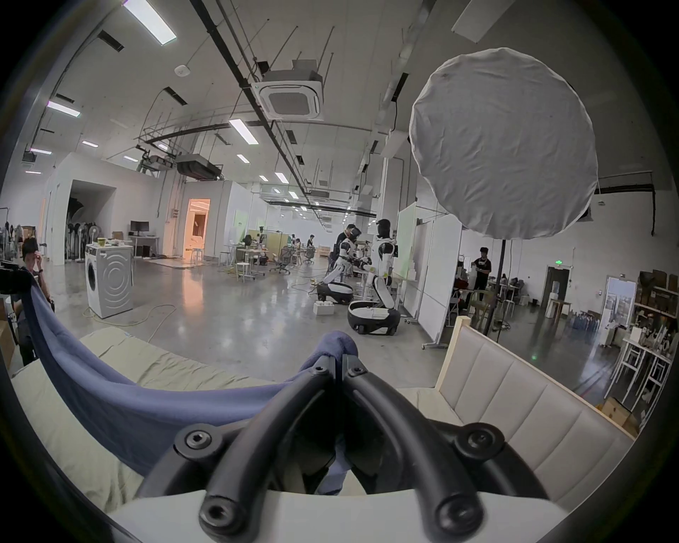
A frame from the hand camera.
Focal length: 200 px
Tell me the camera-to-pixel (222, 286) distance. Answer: 3.77 metres
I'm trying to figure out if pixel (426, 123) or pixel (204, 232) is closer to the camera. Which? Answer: pixel (426, 123)
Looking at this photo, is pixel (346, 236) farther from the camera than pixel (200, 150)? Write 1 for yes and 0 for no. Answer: 0
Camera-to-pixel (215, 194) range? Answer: 5.67 metres
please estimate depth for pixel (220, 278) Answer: 4.38 metres
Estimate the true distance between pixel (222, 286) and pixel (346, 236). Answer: 2.78 metres
